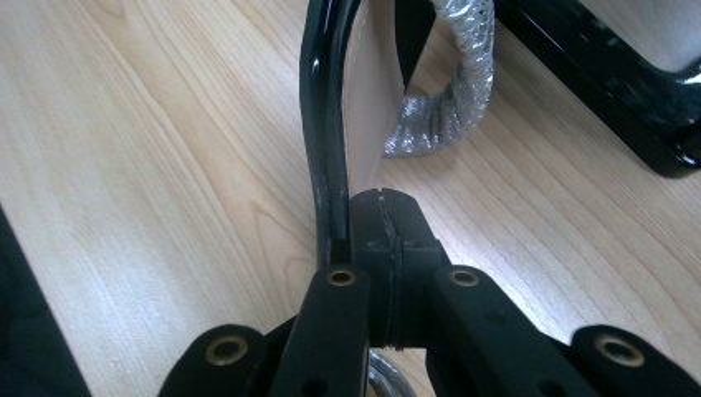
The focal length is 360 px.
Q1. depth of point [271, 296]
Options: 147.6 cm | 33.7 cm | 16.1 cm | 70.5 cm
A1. 16.1 cm

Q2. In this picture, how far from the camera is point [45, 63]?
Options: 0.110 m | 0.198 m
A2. 0.198 m

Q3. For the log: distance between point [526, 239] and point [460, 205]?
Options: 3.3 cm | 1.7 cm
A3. 3.3 cm

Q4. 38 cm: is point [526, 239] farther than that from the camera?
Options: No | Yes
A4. No

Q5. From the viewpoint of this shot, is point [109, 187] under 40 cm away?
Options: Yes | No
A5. Yes

